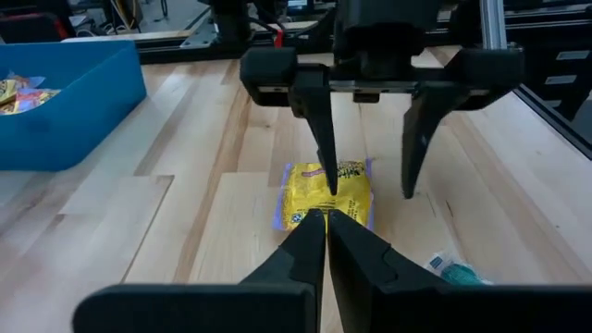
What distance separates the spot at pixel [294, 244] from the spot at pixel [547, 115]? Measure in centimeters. 35.2 cm.
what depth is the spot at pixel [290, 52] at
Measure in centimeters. 20.2 cm.
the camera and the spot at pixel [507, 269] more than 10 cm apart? Yes.
